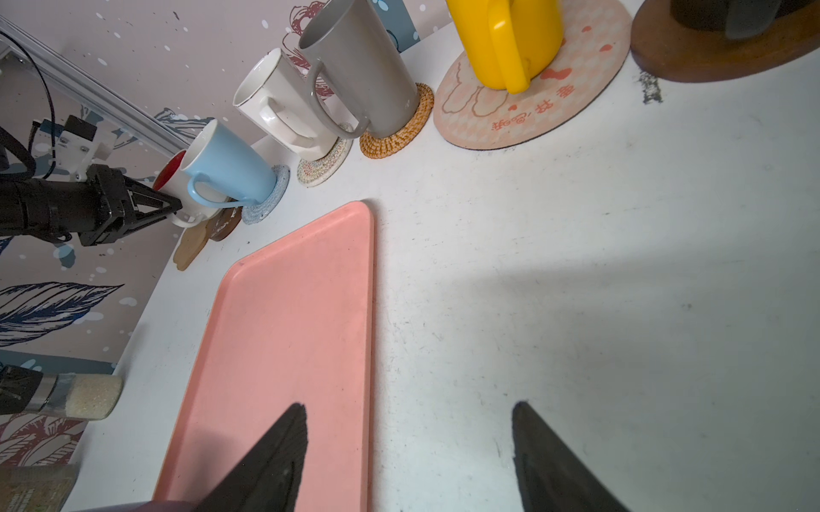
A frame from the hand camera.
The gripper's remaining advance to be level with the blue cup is 339 mm.
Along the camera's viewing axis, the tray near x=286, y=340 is 296 mm out.
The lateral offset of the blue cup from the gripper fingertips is 250 mm left.
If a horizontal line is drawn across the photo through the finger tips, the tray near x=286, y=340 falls above it.
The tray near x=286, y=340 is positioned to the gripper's left.
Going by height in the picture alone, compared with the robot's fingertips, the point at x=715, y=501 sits lower.
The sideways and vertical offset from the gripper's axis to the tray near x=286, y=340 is 123 mm left and 122 mm down.
